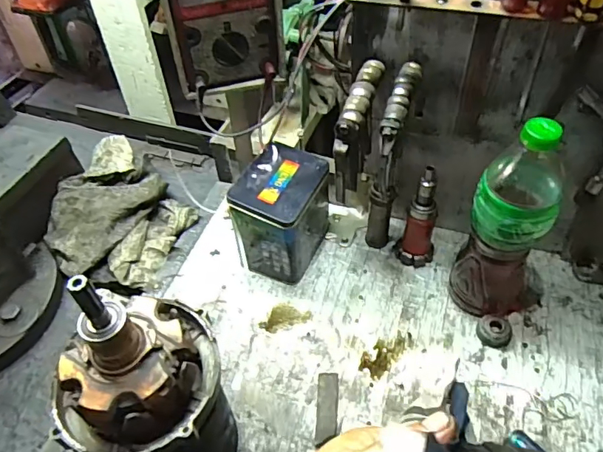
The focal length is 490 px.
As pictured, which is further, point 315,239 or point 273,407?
point 315,239

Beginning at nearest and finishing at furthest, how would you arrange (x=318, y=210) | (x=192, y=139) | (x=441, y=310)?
(x=441, y=310)
(x=318, y=210)
(x=192, y=139)

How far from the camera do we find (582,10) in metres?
0.407

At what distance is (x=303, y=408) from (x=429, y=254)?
270 millimetres

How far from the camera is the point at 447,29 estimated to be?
50.1cm

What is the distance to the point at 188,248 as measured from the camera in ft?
2.389

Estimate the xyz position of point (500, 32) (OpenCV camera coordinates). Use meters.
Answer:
(0.183, -0.179, 0.459)

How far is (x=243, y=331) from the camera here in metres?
0.632

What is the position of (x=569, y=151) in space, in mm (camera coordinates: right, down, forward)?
(295, -83, 557)

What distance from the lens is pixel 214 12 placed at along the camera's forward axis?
19.84 inches

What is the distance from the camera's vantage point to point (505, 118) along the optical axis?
55.7cm

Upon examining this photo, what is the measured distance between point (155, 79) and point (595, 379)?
2.896 feet

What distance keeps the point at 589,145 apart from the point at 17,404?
730 mm

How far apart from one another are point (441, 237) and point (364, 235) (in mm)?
108

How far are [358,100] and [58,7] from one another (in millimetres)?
923

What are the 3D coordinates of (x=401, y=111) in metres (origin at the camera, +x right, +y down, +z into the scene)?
(0.098, -0.114, 0.490)

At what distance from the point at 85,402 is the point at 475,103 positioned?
46.0 cm

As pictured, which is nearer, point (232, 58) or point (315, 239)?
point (232, 58)

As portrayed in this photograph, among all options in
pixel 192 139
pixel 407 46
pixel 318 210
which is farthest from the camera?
pixel 192 139

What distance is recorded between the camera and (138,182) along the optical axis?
0.807 m

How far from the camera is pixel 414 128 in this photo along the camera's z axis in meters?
0.623

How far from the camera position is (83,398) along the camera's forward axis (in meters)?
0.360

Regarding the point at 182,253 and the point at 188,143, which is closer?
the point at 182,253
